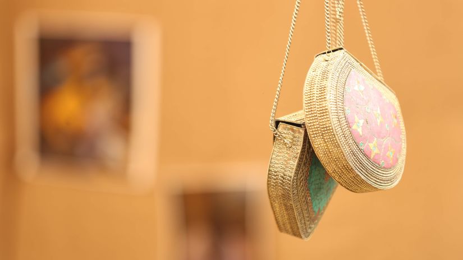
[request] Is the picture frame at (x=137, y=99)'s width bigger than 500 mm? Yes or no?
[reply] no
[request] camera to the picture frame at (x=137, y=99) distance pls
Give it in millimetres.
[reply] approx. 1349 mm
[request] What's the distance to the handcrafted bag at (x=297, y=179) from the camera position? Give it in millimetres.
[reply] approx. 740 mm
